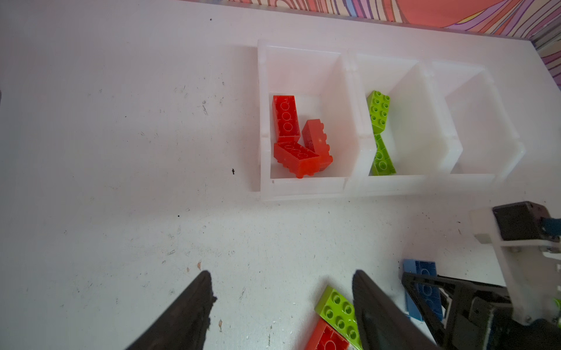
Please compare the point at [81, 276] and the point at [424, 112] and say which is nearer to the camera.
A. the point at [81, 276] B. the point at [424, 112]
Answer:
A. the point at [81, 276]
i need the depth for the point at [165, 79]
A. 59 cm B. 29 cm
Answer:
B. 29 cm
How far does the point at [81, 276] sit from the point at [271, 14]?
A. 66 cm B. 46 cm
Answer:
B. 46 cm
The point at [271, 14] or the point at [127, 264]: which one is nearer the camera?
A. the point at [127, 264] B. the point at [271, 14]
Answer:
A. the point at [127, 264]
